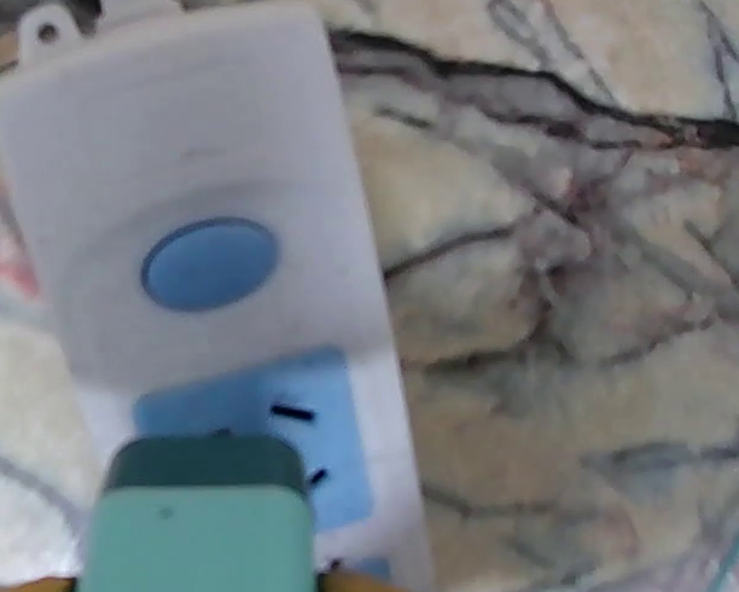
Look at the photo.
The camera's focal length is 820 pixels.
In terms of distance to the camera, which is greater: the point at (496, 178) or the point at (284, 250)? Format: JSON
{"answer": "point at (496, 178)"}
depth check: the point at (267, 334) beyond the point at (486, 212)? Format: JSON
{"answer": false}
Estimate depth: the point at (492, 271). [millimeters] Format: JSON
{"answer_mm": 167}
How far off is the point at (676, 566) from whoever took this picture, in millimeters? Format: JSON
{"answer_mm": 202}
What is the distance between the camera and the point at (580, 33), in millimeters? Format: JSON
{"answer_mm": 160}
